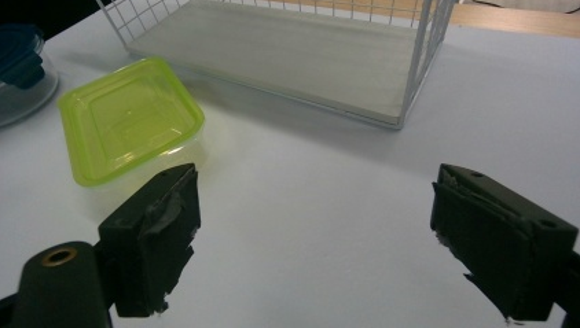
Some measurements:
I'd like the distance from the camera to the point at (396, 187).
about 24.2 centimetres
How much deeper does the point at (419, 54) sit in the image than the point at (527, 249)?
about 16.3 centimetres
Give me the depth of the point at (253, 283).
about 21.0 centimetres
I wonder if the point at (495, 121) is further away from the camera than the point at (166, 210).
yes
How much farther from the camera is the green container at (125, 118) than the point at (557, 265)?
about 21.1 centimetres
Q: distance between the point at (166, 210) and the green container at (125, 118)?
about 23.8 centimetres
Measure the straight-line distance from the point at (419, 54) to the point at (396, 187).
about 10.5 centimetres
